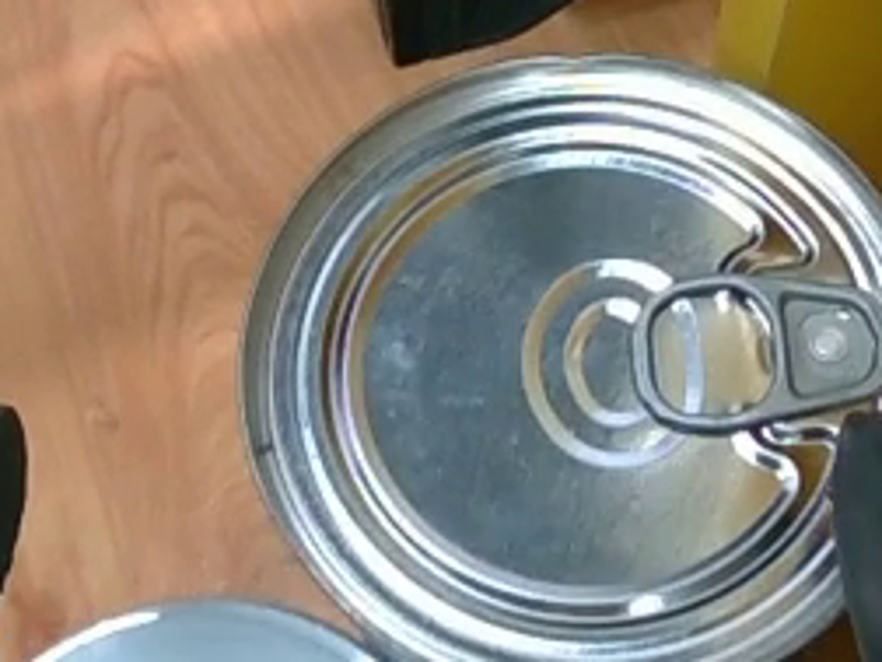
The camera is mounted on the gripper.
Tell me if the grey-lidded can at (572, 320) would slide into a 2 inches opening without touching the sides. (Y/N)
=> N
What's the camera's distance to the grey-lidded can at (572, 320)? [inches]
=> That's 6.8 inches.
